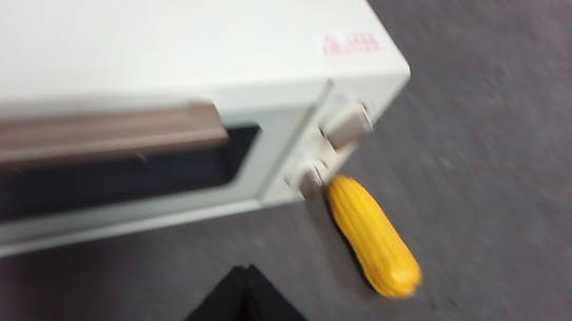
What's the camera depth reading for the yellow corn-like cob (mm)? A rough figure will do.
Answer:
Approx. 436 mm
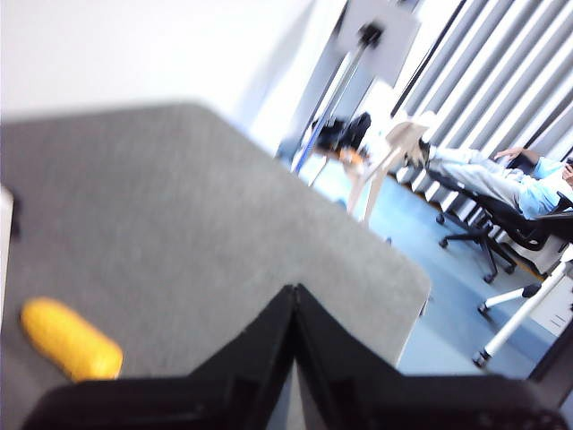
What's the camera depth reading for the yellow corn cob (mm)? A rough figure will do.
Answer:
Approx. 432 mm
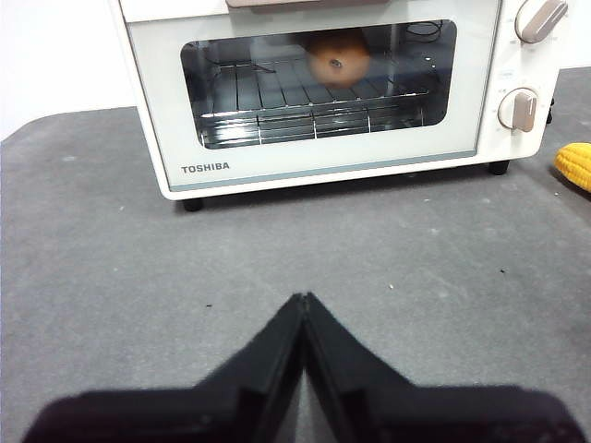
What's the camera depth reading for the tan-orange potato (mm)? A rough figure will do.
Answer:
Approx. 339 mm
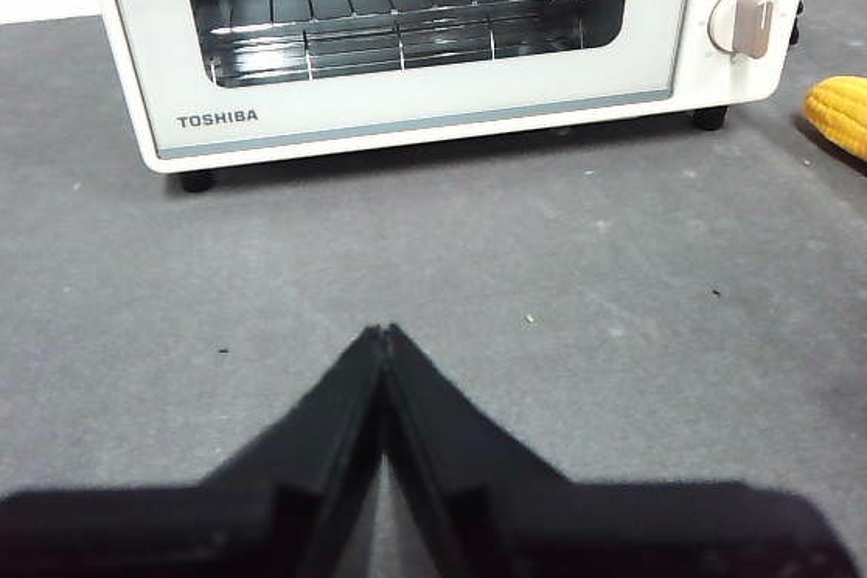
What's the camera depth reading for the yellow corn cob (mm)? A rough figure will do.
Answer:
Approx. 403 mm
